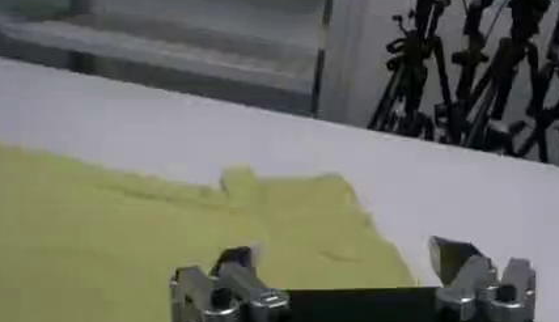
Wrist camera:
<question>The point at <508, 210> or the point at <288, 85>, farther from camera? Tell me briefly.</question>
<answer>Looks like the point at <288, 85>.</answer>
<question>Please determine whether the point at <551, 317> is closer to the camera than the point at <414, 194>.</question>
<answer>yes</answer>
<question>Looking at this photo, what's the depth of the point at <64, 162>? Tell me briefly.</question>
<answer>Somewhere near 19.3 inches.</answer>
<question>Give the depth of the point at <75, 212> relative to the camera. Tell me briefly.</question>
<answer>About 16.1 inches from the camera.</answer>
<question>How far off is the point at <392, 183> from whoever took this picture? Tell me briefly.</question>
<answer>I'd estimate 20.3 inches.</answer>
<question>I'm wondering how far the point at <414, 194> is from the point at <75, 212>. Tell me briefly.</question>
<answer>I get 13.7 inches.</answer>
